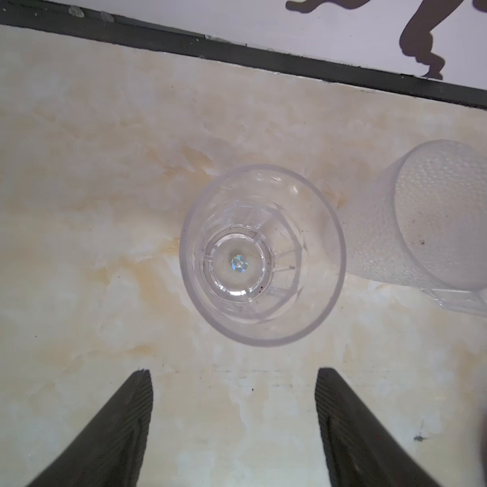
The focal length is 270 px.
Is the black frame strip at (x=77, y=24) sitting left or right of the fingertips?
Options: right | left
left
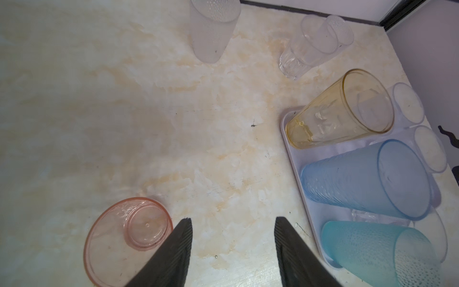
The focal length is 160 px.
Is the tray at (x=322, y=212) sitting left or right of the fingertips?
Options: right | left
right
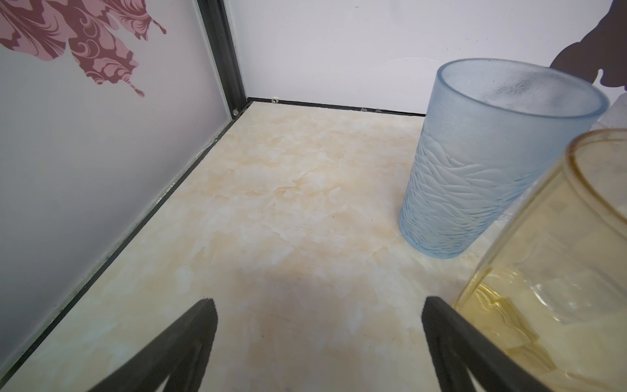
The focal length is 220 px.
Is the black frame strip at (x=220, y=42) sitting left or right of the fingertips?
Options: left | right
left
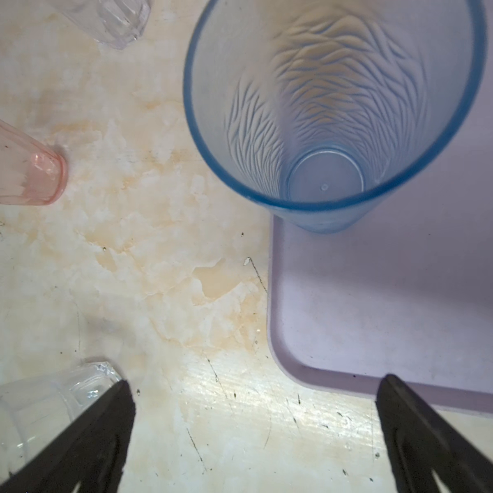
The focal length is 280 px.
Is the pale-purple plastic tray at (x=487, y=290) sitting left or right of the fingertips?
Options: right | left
right
